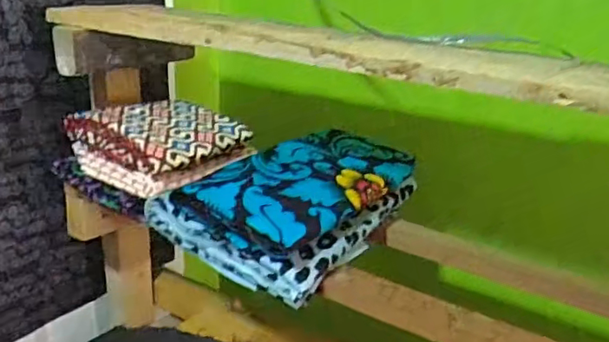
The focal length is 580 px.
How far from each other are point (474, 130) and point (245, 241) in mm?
581

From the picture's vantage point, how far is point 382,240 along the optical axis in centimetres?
68.2

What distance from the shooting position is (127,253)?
838mm

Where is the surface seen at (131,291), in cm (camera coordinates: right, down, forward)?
(-26.1, 18.1, 86.7)

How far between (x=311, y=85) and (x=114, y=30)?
15.47 inches

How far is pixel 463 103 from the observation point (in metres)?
0.77

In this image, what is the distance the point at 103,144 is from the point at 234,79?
414 millimetres

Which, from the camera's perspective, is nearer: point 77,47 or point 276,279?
point 276,279

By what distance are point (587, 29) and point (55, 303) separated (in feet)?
2.66

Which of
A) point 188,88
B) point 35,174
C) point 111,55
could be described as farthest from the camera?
point 188,88

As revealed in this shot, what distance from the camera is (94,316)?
2.989 ft

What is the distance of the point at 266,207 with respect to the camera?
55.1 centimetres

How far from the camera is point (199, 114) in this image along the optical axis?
29.61 inches

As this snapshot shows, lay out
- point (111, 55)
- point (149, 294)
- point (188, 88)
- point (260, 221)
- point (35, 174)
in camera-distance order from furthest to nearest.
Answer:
point (188, 88) > point (149, 294) > point (35, 174) > point (111, 55) > point (260, 221)

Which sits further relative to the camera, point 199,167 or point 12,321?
point 12,321

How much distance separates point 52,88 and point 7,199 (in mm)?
158

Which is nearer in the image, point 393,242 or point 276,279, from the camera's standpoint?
point 276,279

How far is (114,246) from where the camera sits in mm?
831

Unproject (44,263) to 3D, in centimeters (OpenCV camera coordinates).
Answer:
(-37.1, 13.2, 82.3)

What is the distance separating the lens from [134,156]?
2.087 feet

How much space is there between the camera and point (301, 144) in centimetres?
69.5

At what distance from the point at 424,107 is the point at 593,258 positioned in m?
0.34

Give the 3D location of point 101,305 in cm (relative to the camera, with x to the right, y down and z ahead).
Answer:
(-32.3, 21.4, 91.5)
